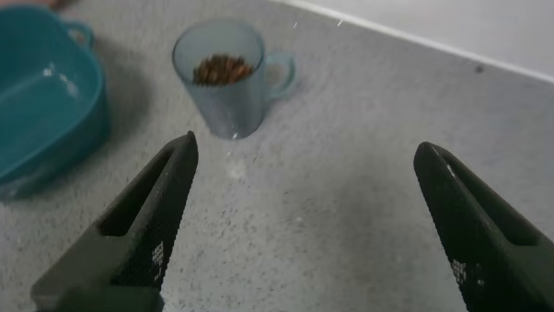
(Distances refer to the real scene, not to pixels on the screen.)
How far do you reckon the point at (135, 130) is from the point at (336, 293)? Reply in plain English.
About 0.293 m, straight-line.

I'm trying to figure out if the point at (524, 179) or the point at (336, 293) is closer to the camera. Which? Reply in plain English.
The point at (336, 293) is closer to the camera.

So how far away from us is the point at (224, 309) in this picture? Reply in plain English.
0.280 m.

depth check: the point at (362, 284) vs the point at (278, 95), which is farther
Reply in plain English.
The point at (278, 95), it's more distant.

I want to know how far the point at (135, 130) is from the camera. Reply in plain English.
Looks like 0.364 m.

